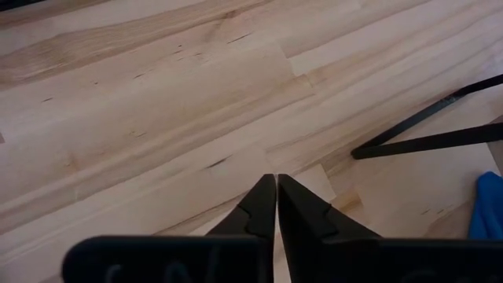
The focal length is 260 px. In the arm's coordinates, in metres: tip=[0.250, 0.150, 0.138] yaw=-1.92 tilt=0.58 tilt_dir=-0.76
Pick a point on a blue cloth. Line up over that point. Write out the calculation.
Blue cloth: pixel (486, 224)
Spot straight below the gripper: (226, 189)
Error right in the picture ≈ 0.319 m
Error up in the picture ≈ -0.043 m
Picture right, in the arm's axes = (cos(yaw), sin(yaw)) = (cos(-1.92), sin(-1.92)) = (-0.342, -0.940)
Picture up, in the arm's axes = (-sin(yaw), cos(yaw)) = (0.940, -0.342)
Move = error right × picture right + error up × picture up = 0.319 × (-0.342, -0.940) + (-0.043) × (0.940, -0.342) = (-0.150, -0.285) m
Goal = tip + move = (0.250, 0.150) + (-0.150, -0.285) = (0.100, -0.135) m
Length of the move = √((-0.150)² + (-0.285)²) = 0.322 m
Lined up before the move (within 0.02 m)? 0.322 ≥ 0.02, so no
